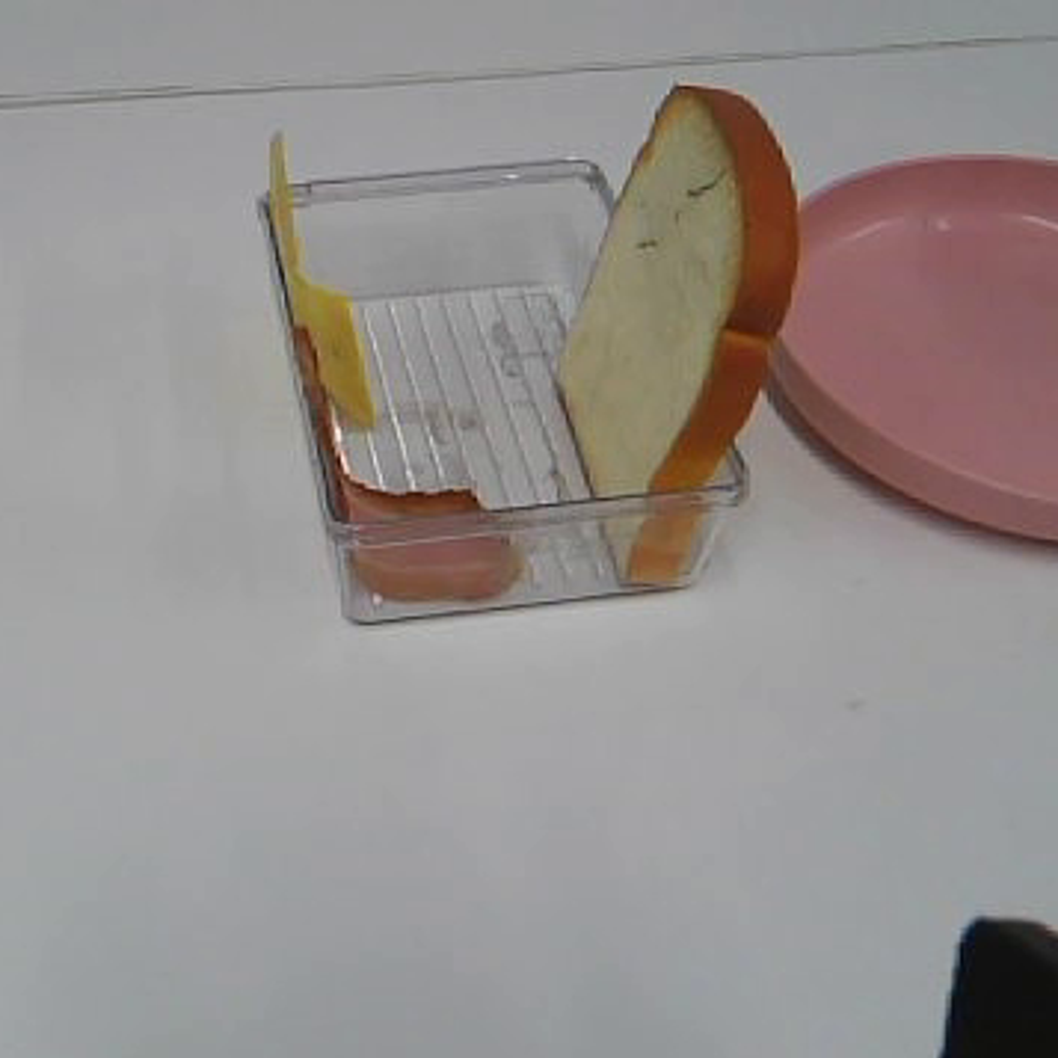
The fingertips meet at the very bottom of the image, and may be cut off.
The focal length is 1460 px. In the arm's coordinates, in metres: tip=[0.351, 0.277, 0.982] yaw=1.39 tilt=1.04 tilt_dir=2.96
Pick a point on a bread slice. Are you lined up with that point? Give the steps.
Bread slice: at (691, 283)
Going straight down, the gripper lands: below the image
Offset right in the image ≈ 0.107 m
Offset up in the image ≈ 0.310 m
Image right, in the arm's axes = (cos(yaw), sin(yaw)) = (cos(1.39), sin(1.39)) = (0.180, 0.984)
Image up, in the arm's axes = (-sin(yaw), cos(yaw)) = (-0.984, 0.180)
Move = offset right × image right + offset up × image up = 0.107 × (0.180, 0.984) + 0.310 × (-0.984, 0.180) = (-0.286, 0.161) m
New position = tip + move = (0.351, 0.277) + (-0.286, 0.161) = (0.065, 0.438) m
Distance to move = √((-0.286)² + 0.161²) = 0.328 m
Lined up (within 0.02 m)? 0.328 ≥ 0.02, so no
